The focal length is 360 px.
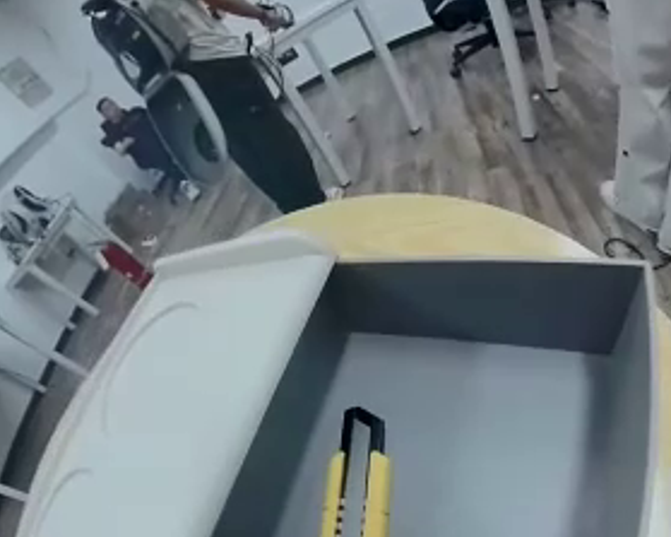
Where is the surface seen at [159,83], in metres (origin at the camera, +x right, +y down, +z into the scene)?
(-0.592, -0.670, 1.206)

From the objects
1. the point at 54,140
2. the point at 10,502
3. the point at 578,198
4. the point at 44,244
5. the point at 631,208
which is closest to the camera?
the point at 631,208

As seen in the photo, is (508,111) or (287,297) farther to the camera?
(508,111)

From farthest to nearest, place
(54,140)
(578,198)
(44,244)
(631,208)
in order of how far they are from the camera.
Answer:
(54,140) → (44,244) → (578,198) → (631,208)

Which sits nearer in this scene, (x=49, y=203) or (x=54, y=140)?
(x=49, y=203)

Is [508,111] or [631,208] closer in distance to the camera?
[631,208]

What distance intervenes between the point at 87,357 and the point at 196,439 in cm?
264.7

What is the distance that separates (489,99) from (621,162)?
1104 millimetres

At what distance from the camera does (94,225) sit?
8.983 feet

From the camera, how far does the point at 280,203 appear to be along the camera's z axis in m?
1.617

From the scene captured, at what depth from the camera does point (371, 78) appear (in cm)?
279.3

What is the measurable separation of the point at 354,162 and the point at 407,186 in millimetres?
464

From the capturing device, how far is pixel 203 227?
7.859ft

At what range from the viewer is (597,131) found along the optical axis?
50.25 inches

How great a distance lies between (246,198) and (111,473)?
90.90 inches

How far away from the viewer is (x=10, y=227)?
2191mm

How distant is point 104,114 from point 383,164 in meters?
2.636

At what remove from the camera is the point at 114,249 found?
211.7 centimetres

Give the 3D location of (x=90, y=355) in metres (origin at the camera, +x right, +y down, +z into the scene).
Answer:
(-1.668, 0.499, 2.145)

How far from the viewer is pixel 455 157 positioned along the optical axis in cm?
154.4

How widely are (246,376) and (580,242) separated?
1.139 m

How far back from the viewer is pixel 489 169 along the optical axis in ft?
4.561

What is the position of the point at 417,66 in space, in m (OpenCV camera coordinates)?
(0.565, -1.463, 2.571)
